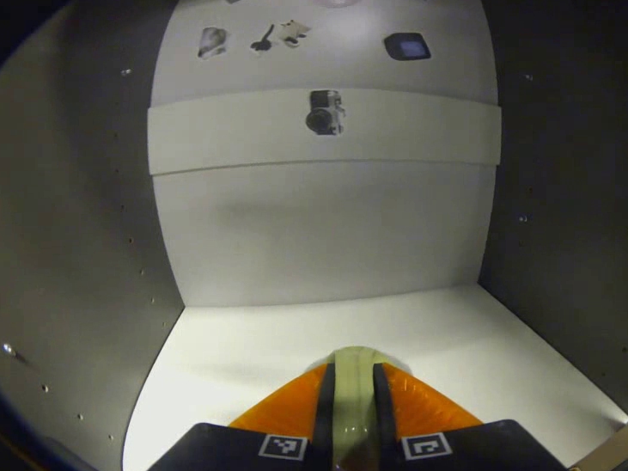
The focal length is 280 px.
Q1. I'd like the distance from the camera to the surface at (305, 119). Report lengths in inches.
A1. ~8.6 in

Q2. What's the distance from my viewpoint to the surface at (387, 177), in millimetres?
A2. ~238 mm

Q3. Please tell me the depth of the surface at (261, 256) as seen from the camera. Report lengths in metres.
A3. ~0.266 m

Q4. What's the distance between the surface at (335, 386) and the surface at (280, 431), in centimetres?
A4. ~4.3 cm

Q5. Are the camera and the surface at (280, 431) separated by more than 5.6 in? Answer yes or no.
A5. no

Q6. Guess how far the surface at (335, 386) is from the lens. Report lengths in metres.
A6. ~0.106 m

